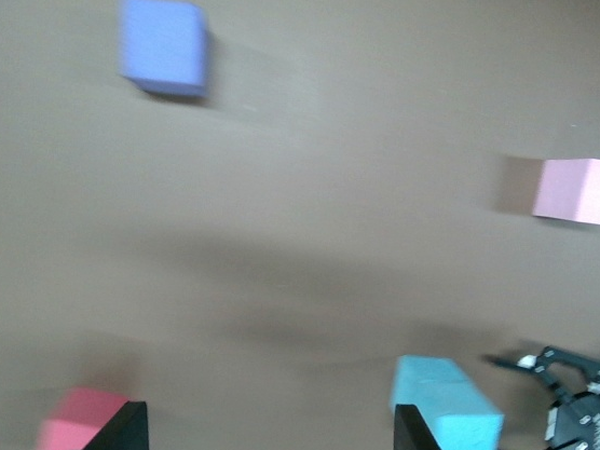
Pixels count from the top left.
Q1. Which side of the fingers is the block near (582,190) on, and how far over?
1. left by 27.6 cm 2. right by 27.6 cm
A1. 2

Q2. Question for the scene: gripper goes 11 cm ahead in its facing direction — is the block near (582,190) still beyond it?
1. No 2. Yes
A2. 2

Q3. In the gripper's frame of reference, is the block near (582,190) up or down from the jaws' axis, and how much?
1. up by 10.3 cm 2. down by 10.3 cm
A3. 1

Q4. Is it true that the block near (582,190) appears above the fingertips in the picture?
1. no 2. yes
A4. 2

